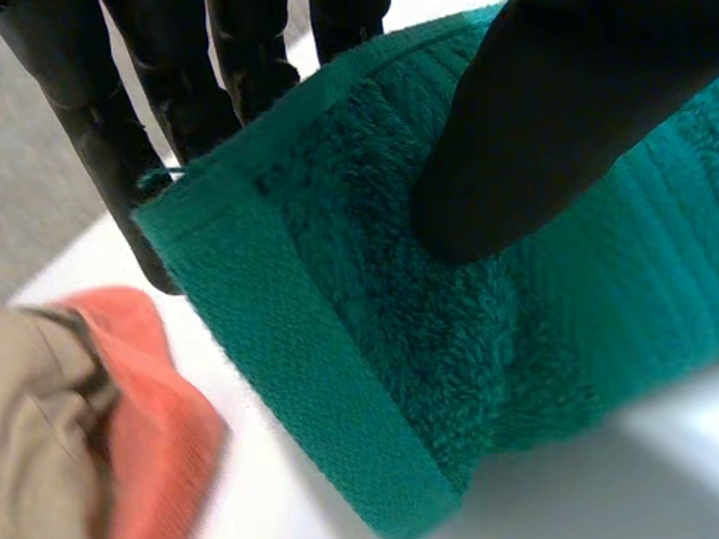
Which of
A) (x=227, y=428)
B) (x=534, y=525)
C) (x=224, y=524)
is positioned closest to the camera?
(x=534, y=525)

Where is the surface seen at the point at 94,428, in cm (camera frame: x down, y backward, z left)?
(7.2, -24.6, 12.0)

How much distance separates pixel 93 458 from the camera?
225 mm

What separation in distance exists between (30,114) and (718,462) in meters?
0.61

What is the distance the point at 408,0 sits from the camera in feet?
1.58

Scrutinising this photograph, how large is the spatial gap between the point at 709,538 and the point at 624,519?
17 millimetres

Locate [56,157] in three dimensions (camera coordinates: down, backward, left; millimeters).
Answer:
(-116, -560, 313)

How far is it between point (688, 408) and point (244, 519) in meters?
0.14

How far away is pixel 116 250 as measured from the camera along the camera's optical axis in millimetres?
480

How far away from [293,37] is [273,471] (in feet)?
1.80

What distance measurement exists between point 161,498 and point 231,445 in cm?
3.4

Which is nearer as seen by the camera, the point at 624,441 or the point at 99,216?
the point at 624,441

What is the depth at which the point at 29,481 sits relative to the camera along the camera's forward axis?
0.21 metres

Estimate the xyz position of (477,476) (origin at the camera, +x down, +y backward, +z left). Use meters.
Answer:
(0.059, -0.159, -0.033)

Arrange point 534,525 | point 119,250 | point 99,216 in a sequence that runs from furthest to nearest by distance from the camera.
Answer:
point 99,216
point 119,250
point 534,525

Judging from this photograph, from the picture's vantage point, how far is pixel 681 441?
139 millimetres

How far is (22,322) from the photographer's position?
0.27 m

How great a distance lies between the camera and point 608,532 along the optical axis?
133 mm

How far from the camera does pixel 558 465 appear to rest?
0.15m

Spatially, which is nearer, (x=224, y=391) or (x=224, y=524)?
(x=224, y=524)

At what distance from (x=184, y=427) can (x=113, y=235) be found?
14.61 inches

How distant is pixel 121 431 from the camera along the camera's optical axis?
9.79 inches

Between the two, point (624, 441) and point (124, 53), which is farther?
point (124, 53)
